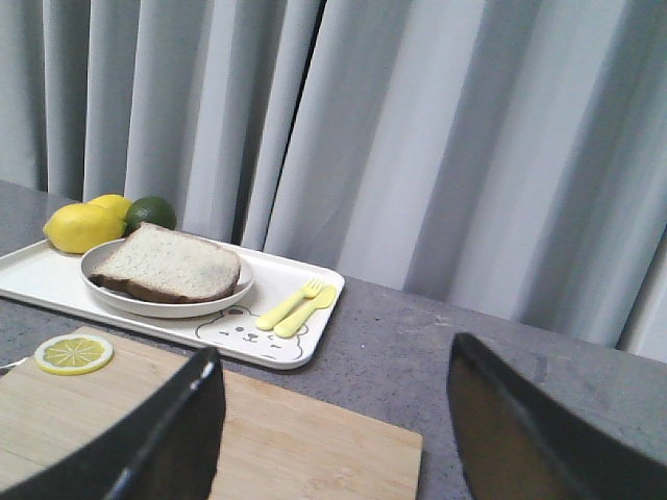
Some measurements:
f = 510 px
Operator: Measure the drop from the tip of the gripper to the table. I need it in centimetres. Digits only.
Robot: 22.5
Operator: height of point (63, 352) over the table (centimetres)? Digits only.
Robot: 2.0
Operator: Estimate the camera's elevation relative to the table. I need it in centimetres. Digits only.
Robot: 29.1
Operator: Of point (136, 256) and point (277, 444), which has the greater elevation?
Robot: point (136, 256)
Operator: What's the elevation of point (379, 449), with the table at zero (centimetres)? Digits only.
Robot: 1.8
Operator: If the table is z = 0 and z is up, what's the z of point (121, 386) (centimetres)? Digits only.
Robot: 1.6
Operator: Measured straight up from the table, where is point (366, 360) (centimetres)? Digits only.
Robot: 0.0
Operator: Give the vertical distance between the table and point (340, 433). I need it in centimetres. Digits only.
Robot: 1.8
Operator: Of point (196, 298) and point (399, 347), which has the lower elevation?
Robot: point (399, 347)
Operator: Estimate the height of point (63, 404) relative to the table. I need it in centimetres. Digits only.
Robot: 1.7
